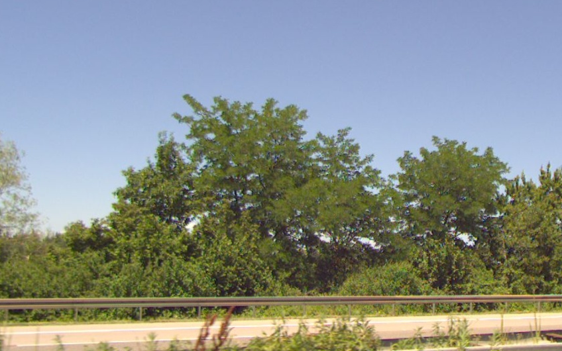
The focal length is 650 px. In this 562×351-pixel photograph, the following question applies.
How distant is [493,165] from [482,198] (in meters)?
2.20

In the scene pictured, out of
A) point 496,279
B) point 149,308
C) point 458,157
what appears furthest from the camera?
point 458,157

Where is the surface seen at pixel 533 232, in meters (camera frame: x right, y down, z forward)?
(13.31, 2.79, 32.93)

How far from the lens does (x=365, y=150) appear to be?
3648 cm

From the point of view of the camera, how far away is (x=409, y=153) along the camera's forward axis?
38.2 metres

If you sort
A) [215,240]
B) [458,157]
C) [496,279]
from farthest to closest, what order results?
[458,157], [496,279], [215,240]

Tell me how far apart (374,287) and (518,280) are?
27.7ft

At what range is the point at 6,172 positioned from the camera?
99.1 ft

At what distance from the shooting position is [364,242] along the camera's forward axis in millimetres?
34497

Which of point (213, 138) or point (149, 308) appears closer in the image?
point (149, 308)

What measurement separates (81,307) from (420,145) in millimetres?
19864

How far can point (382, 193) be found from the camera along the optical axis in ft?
109

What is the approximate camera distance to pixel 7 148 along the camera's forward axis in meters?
29.8

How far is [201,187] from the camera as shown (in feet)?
106

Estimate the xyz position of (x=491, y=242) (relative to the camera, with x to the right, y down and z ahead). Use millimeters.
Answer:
(12113, 3641, 36271)

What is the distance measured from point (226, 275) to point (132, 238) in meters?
3.92

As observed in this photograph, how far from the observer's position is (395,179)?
3784 cm

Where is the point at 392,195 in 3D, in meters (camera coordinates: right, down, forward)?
(6.00, 1.02, 34.67)

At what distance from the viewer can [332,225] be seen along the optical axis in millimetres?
30791

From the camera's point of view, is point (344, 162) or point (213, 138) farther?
point (344, 162)

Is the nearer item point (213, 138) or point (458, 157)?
point (213, 138)

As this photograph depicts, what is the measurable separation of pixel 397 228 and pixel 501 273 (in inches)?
273

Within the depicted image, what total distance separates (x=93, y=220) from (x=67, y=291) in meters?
3.28
